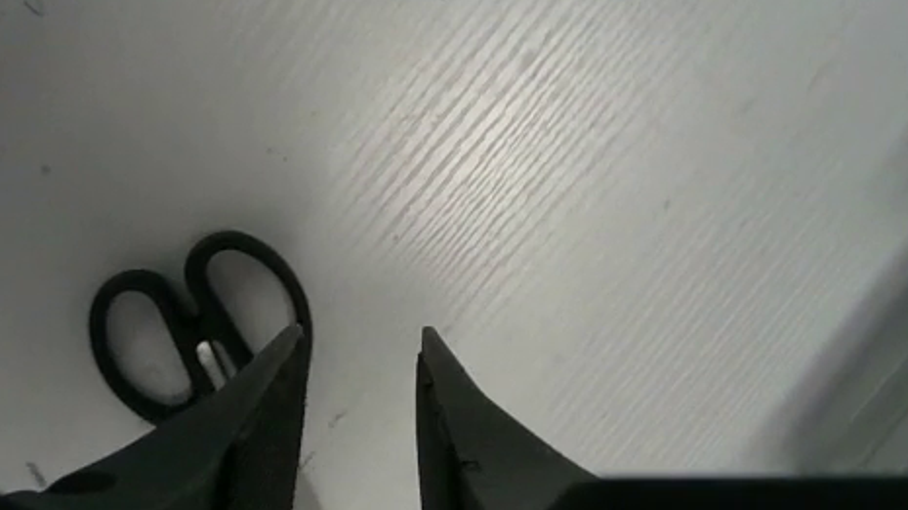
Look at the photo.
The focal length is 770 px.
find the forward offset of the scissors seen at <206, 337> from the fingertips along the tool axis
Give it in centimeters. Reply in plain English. Measured along the approach axis, the fingertips are short of the scissors seen at <206, 337> by 4.3 cm.
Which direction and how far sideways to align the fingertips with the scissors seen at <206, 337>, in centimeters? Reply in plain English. The left/right displacement of the scissors seen at <206, 337> relative to the tool tip is 4.9 cm left.
